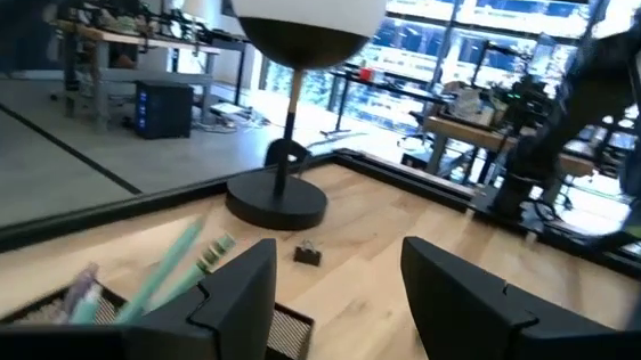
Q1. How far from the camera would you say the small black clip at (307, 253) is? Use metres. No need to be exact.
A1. 0.4

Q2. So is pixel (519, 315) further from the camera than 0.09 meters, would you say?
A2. nope

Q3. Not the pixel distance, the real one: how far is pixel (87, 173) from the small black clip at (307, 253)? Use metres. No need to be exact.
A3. 2.5

